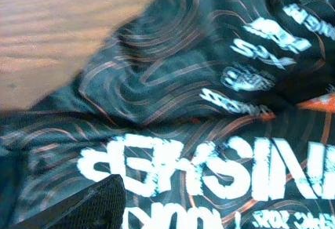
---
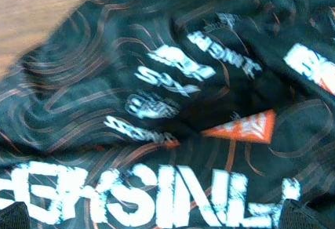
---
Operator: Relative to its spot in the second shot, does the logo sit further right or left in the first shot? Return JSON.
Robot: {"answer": "right"}
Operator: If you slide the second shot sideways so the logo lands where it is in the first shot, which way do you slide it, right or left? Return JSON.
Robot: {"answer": "right"}
